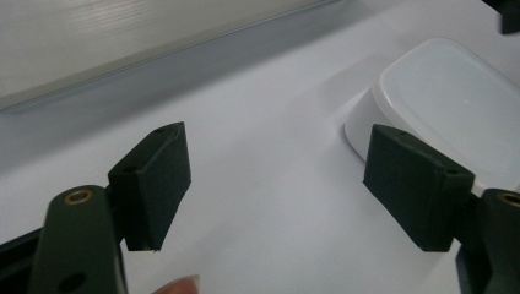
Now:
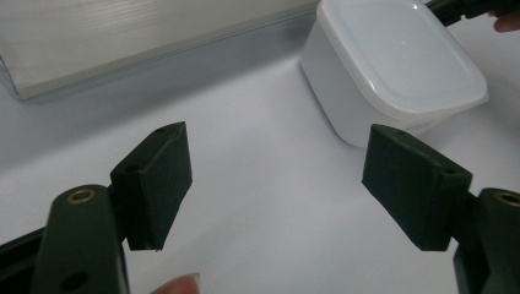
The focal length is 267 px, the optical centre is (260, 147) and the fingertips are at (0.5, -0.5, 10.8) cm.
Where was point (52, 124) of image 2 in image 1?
[41, 130]
